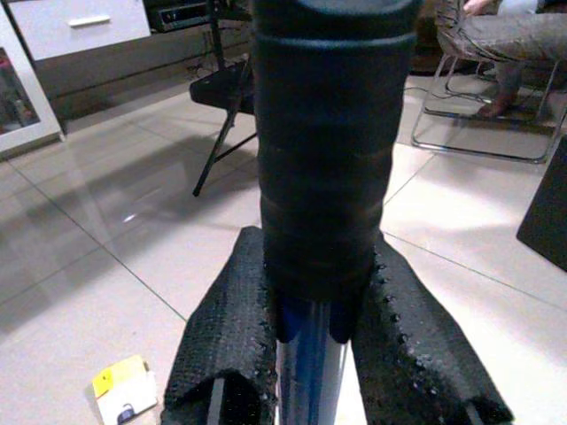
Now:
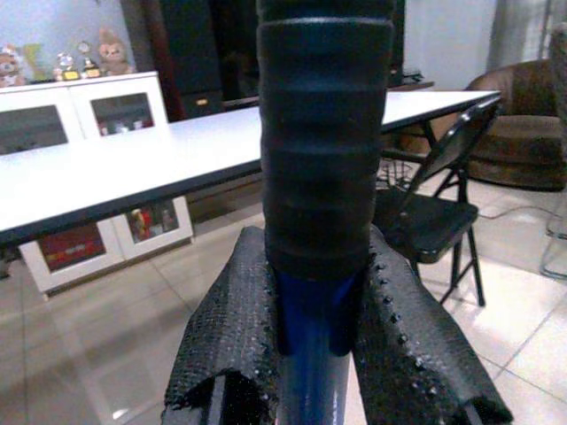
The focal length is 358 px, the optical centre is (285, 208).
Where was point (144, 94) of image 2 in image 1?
out of view
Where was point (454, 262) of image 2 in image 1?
hidden
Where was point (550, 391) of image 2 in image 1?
[399, 236]
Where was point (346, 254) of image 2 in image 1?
on the gripper
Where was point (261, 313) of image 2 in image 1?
on the gripper
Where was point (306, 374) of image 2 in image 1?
on the gripper
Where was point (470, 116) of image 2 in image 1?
out of view
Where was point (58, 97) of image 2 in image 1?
out of view
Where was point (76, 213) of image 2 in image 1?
out of view
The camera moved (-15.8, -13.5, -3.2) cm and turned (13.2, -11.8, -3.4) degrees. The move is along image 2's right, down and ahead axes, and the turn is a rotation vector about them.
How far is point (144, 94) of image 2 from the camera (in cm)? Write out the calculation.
Match in image 1: out of view, so can't triangulate
Depth ≈ 145.6 cm
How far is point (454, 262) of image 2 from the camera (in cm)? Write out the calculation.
Match in image 1: hidden, so can't triangulate
Depth ≈ 120.7 cm
